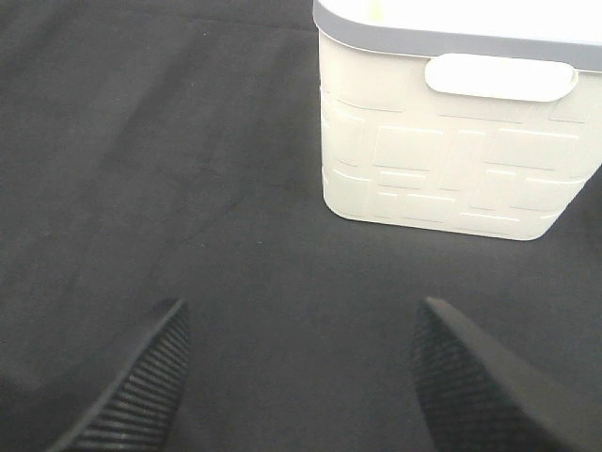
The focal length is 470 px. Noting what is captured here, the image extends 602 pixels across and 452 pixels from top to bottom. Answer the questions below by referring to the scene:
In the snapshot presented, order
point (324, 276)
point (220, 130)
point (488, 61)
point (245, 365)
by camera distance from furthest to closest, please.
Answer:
point (220, 130) → point (324, 276) → point (245, 365) → point (488, 61)

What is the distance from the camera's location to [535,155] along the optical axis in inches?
13.91

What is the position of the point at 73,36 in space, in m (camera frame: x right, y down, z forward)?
(-0.315, -0.240, 0.659)

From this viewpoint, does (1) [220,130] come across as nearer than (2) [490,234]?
No

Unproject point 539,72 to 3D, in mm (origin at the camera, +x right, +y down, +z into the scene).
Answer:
(148, -86, 296)

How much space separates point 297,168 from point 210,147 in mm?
102

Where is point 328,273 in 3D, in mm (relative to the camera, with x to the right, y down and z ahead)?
(25, 57, 422)

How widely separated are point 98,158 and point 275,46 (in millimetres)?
284

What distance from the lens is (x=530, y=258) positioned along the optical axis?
0.434 metres

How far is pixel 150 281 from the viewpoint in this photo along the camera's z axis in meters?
0.416

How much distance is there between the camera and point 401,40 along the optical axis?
0.960 ft

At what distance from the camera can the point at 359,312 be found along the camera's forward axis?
0.398 metres

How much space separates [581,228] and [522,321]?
0.423ft

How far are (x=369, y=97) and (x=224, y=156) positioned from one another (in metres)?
0.225

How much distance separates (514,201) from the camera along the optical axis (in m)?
0.399

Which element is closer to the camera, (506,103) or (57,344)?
(506,103)

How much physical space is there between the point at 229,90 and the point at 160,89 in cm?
8.6

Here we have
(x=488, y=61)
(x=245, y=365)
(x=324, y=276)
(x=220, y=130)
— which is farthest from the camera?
(x=220, y=130)

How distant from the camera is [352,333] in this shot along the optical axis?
0.386 metres

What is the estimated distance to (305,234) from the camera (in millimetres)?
449

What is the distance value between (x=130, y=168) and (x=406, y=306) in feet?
1.035

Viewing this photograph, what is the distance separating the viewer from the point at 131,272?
42.1cm

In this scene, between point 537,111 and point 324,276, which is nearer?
point 537,111
